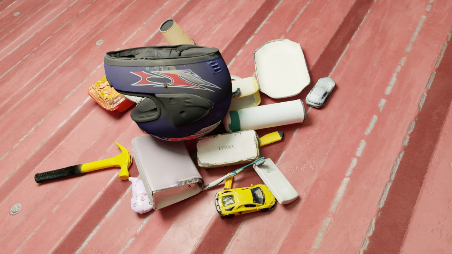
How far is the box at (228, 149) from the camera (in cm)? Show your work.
Edge pixels: (196, 154), (259, 146)
Real size across the line of sight ≈ 17.2 cm
Size in pixels = √((259 - 196)² + (154 - 146)²) = 64 px
Focal length ≈ 320 px
Distance from the camera = focal length · real size / size in pixels = 320 · 17.2 / 64 = 86.0 cm
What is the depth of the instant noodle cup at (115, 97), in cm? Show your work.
Edge pixels: (87, 90), (143, 98)
Real size across the line of sight ≈ 19.2 cm
Size in pixels = √((143 - 87)² + (98 - 90)²) = 57 px
Distance from the camera = focal length · real size / size in pixels = 320 · 19.2 / 57 = 107.8 cm
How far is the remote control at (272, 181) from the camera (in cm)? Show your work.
Edge pixels: (262, 163), (291, 202)
Real size across the line of sight ≈ 12.3 cm
Size in pixels = √((291 - 262)² + (202 - 163)²) = 49 px
Distance from the camera = focal length · real size / size in pixels = 320 · 12.3 / 49 = 80.3 cm
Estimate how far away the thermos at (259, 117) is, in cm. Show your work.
Edge pixels: (223, 123), (304, 110)
Real size across the line of sight ≈ 23.2 cm
Size in pixels = √((304 - 223)² + (123 - 110)²) = 82 px
Distance from the camera = focal length · real size / size in pixels = 320 · 23.2 / 82 = 90.5 cm
